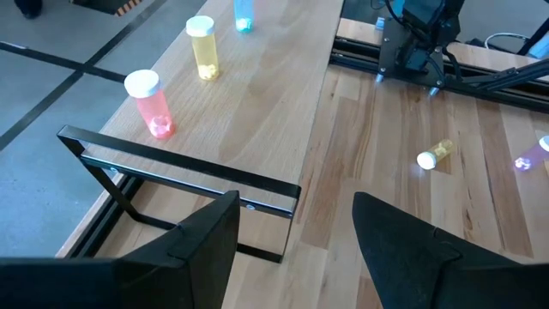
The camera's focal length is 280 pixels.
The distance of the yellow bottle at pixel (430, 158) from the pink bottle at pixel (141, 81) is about 40.6 cm.
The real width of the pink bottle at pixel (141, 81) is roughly 2.3 cm.
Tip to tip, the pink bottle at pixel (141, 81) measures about 6.5 cm.
